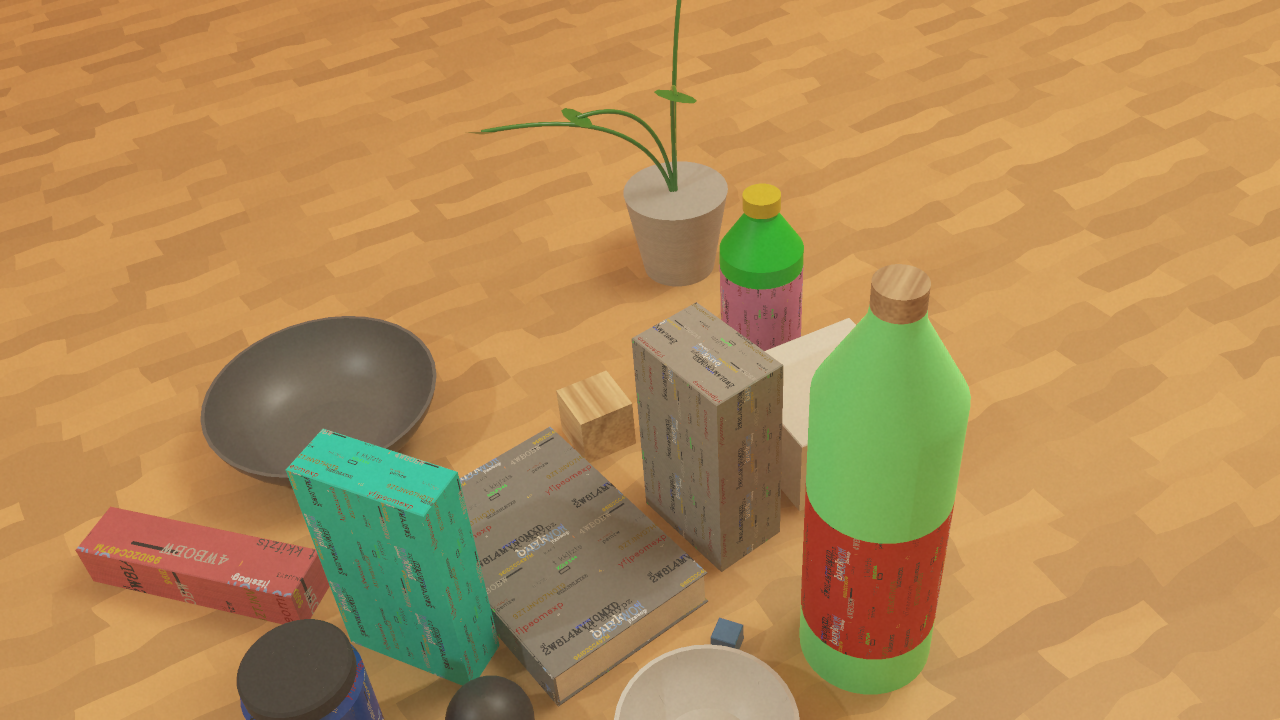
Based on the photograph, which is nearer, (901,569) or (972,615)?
(901,569)

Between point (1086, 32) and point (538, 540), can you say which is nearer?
point (538, 540)

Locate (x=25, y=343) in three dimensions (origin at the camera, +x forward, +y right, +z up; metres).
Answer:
(1.123, -0.575, 0.015)

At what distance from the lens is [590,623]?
0.808 meters

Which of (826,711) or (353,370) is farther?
(353,370)

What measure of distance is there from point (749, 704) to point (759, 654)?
4.7cm

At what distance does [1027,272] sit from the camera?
1.108 metres

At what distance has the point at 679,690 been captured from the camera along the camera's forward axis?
788 millimetres

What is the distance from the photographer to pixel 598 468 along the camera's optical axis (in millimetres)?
958

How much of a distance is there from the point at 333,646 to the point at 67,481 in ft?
1.335

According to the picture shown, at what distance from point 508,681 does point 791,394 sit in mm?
302

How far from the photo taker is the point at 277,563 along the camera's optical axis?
85.7cm

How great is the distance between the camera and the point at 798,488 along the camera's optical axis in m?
0.897

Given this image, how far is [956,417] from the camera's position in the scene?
0.644m

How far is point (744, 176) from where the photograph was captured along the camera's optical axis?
1.255 m

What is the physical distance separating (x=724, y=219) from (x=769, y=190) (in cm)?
26.3

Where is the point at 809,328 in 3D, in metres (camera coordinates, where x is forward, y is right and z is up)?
(1.068, 0.151, 0.028)
